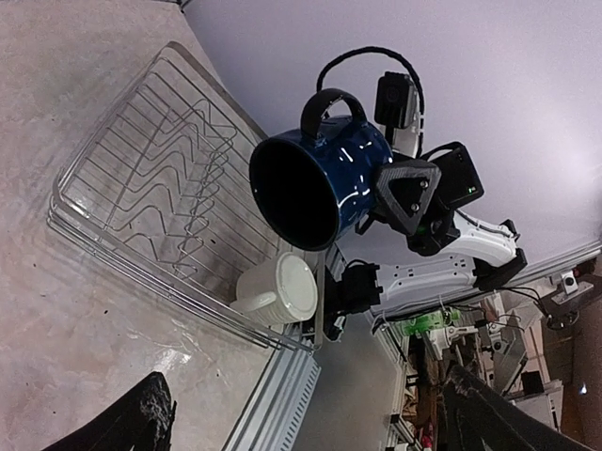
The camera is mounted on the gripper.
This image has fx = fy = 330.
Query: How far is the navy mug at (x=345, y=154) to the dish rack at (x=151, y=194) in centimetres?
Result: 31.8
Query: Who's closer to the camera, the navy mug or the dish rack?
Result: navy mug
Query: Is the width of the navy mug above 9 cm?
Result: Yes
